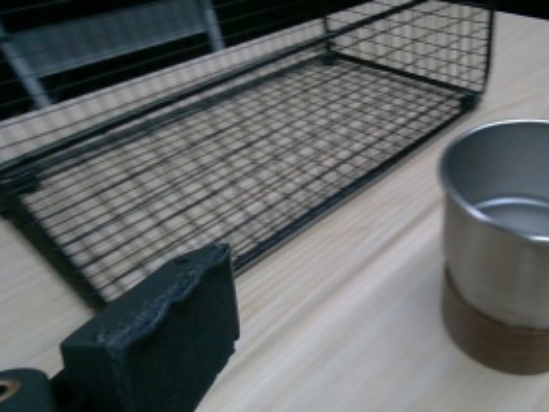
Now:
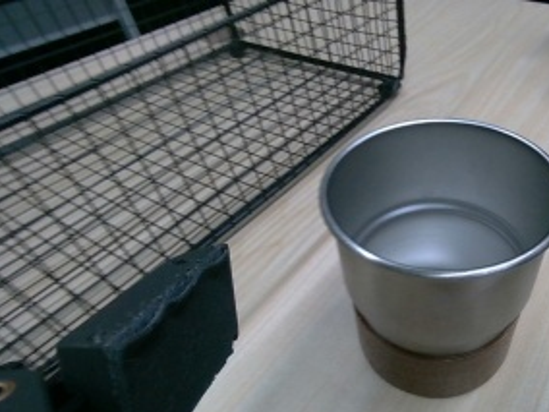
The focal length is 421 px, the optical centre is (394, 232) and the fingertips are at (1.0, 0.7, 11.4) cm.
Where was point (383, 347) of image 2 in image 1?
[473, 315]
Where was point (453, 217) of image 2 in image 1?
[541, 214]
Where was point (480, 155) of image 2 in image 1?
out of view
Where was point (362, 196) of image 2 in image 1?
[467, 181]
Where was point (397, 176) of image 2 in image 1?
[497, 169]
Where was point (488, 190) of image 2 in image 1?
out of view
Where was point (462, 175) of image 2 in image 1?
out of view
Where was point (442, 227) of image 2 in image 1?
[530, 222]
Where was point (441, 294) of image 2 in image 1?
[535, 258]
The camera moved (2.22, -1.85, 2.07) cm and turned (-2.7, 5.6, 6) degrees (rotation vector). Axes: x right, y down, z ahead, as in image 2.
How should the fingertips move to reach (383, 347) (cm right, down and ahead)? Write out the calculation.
Same point in image 1: (473, 315)
Lens distortion: small
With the camera's turn undone = (473, 315) rotated by (2.7, -5.6, -6) degrees = (438, 287)
Parallax in y = 287 - 347 = -60 px
Pixels from centre = 287 - 232 = 55 px
Depth = (focal length * move down - pixels from centre * move ahead) / parallax = (421 * (-1.85) - 55 * 2.07) / (-60) = (-778.85 - 113.85) / (-60) = -892.7 / (-60) = 14.9 cm
Right of the camera = (x - centre x) * depth / focal length = (383 - 394) * 14.9 / 421 = -0.4 cm
Down from the camera = (y - centre y) * depth / focal length = (347 - 232) * 14.9 / 421 = 4.1 cm
Offset = (right, down, depth) - fingertips = (-0.4, 4.1, 14.9) - (1.0, 0.7, 11.4) = (-1.4, 3.4, 3.5) cm
Would the fingertips close on that exact spot? no
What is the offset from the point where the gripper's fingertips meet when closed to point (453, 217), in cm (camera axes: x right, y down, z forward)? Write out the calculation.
Same point in image 1: (541, 214)
Lens distortion: small
With the camera's turn undone = (541, 214) rotated by (2.7, -5.6, -6) degrees = (493, 182)
Parallax in x = 493 - 453 = 40 px
Pixels from centre = 493 - 394 = 99 px
Depth = (focal length * move right - pixels from centre * move ahead) / parallax = (421 * 2.22 - 99 * 2.07) / 40 = (934.62 - 204.93) / 40 = 729.69 / 40 = 18.2 cm
Right of the camera = (x - centre x) * depth / focal length = (453 - 394) * 18.2 / 421 = 2.6 cm
Down from the camera = (y - centre y) * depth / focal length = (217 - 232) * 18.2 / 421 = -0.6 cm
Offset = (right, down, depth) - fingertips = (2.6, -0.6, 18.2) - (1.0, 0.7, 11.4) = (1.6, -1.3, 6.8) cm
Would the fingertips close on that exact spot? no
